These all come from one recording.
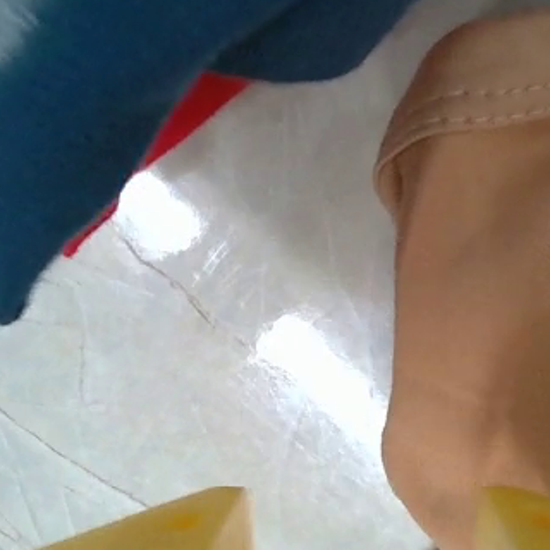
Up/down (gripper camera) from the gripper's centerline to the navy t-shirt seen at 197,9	Up.
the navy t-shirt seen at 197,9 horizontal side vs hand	Left.
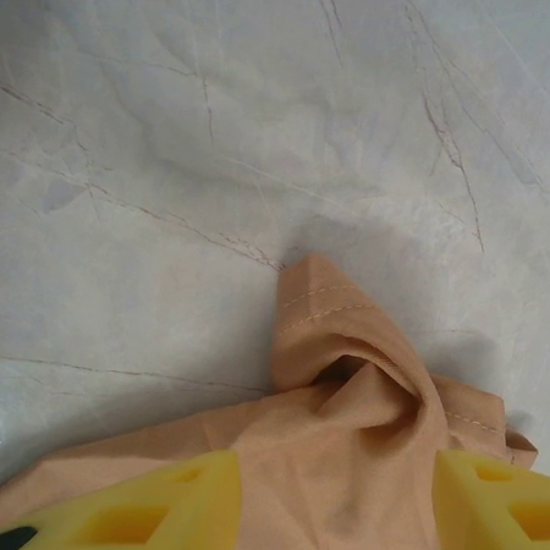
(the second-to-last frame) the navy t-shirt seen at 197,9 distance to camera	5.6cm.
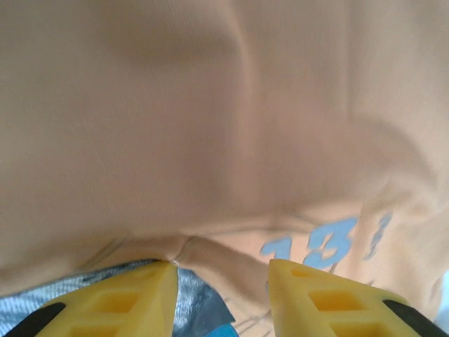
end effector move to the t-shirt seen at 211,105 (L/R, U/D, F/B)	Left by 0.3cm, up by 5.6cm and forward by 0.1cm.
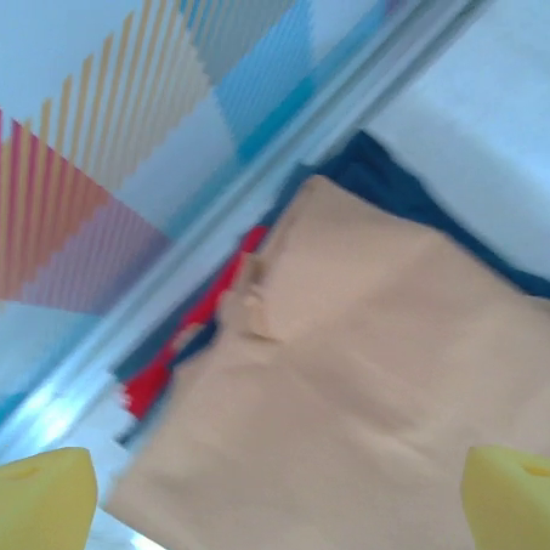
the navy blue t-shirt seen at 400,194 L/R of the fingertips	Right.
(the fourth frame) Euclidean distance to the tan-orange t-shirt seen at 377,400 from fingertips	14.1cm.
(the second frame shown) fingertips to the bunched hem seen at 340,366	5.2cm.
